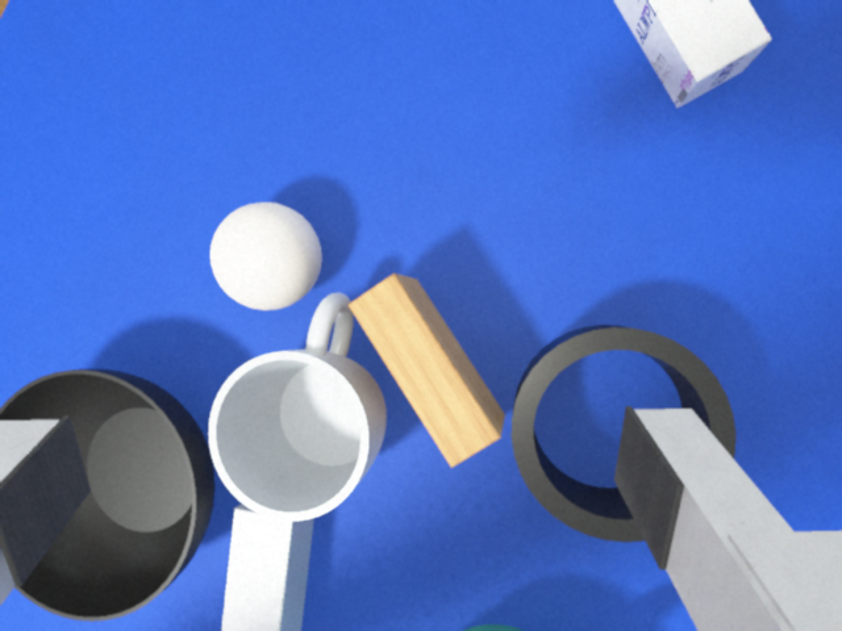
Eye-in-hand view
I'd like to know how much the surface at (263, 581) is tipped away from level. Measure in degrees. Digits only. 0
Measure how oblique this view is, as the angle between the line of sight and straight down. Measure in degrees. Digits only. 10
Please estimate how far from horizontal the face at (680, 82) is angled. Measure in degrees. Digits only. 90
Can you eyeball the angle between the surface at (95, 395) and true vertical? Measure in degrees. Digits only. 41
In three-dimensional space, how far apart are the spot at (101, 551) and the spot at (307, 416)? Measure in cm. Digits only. 14.6
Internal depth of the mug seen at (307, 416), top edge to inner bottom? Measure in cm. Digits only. 6.0
